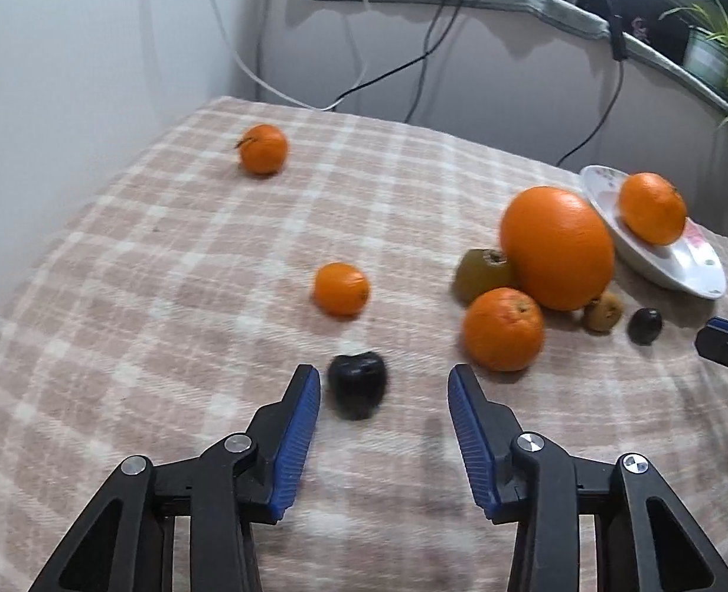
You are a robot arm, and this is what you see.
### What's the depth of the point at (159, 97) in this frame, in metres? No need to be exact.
0.26 metres

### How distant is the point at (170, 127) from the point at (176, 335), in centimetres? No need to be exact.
25 centimetres

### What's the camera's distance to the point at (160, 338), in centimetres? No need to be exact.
15 centimetres

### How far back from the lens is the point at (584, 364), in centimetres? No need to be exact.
17 centimetres

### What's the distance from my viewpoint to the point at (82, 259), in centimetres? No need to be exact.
17 centimetres

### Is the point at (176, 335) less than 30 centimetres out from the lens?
yes

